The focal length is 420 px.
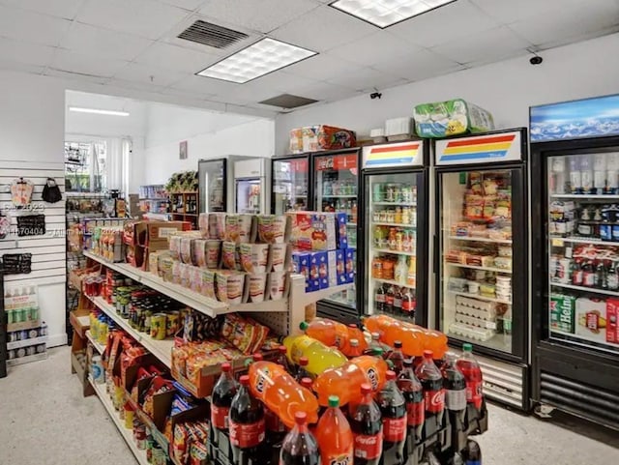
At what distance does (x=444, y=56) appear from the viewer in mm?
4012

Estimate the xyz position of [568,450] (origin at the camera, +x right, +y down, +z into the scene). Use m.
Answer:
(1.82, 1.54, 2.98)

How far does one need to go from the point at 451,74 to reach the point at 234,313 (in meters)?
3.50

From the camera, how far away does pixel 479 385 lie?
1.94 metres

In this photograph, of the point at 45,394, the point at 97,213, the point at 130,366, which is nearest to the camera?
the point at 130,366

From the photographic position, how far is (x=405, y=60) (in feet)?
13.6

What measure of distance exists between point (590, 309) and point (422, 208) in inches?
61.0

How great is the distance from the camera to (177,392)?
2.45m

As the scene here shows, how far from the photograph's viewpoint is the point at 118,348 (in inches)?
126

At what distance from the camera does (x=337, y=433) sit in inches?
53.1

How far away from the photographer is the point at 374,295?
482 centimetres

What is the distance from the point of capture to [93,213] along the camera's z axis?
636cm

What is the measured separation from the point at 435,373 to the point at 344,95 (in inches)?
172

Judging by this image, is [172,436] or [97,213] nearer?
[172,436]

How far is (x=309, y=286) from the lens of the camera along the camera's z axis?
2324mm

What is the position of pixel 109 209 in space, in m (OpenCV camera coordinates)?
(-3.07, -0.36, 6.54)

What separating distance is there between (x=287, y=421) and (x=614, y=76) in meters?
3.69

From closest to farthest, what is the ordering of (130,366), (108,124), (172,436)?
(172,436), (130,366), (108,124)

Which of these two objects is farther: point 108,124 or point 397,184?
point 108,124

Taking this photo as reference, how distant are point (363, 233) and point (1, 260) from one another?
155 inches

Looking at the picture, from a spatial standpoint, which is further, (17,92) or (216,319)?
(17,92)

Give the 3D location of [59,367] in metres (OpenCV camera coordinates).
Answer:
(-2.61, 1.41, 4.43)

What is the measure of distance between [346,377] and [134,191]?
10.8 meters
